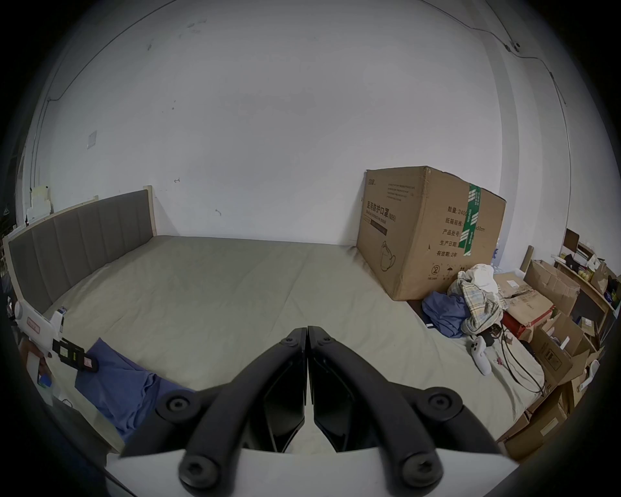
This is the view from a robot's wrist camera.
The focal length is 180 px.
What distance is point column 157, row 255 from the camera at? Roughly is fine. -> approximately 79 centimeters
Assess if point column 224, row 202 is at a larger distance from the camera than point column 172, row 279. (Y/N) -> Y
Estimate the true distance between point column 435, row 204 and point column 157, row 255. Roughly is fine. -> approximately 131 centimeters
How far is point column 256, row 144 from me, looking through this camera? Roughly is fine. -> approximately 96 centimeters
